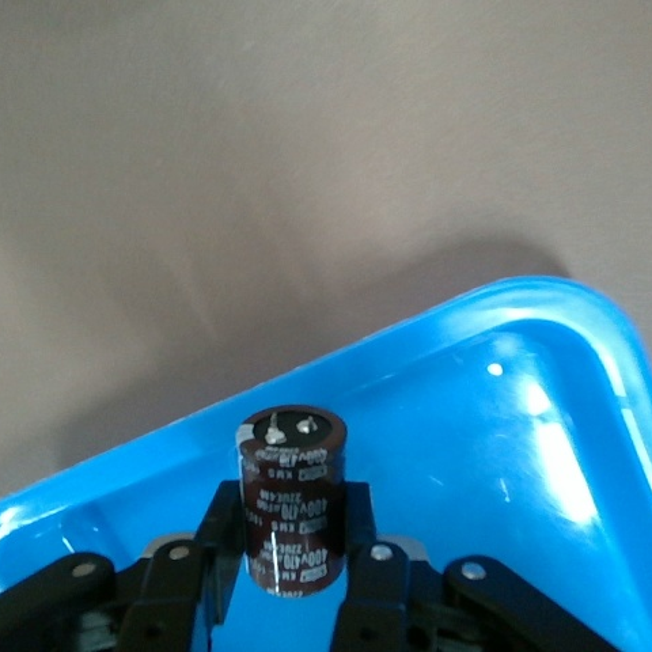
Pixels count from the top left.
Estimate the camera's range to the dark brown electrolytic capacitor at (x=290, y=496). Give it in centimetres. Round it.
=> around 13 cm
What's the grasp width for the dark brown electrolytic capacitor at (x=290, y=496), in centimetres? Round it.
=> around 3 cm
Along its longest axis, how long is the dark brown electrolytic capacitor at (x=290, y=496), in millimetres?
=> around 51 mm
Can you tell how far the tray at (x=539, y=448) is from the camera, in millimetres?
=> around 199 mm
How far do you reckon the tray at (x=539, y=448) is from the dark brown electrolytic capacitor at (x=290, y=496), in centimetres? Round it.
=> around 11 cm
